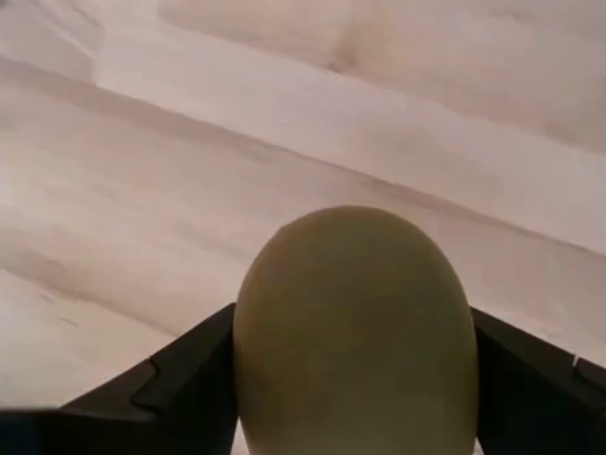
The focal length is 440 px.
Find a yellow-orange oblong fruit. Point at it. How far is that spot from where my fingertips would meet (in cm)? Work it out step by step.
Where the fingertips would meet: at (351, 327), depth ≈ 11.0 cm
Yellow-orange oblong fruit: at (356, 343), depth ≈ 7.5 cm
Forward = object depth - fingertip depth = 7.5 - 11.0 = -3.5 cm
Right of the fingertips ≈ -0.2 cm
Down from the fingertips ≈ -0.3 cm
Total distance = sqrt(forward^2 + right^2 + down^2) = sqrt((-3.5)^2 + (-0.2)^2 + (-0.3)^2) = 3.5 cm
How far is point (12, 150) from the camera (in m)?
0.284
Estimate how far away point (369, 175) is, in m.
0.242
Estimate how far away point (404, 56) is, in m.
0.225
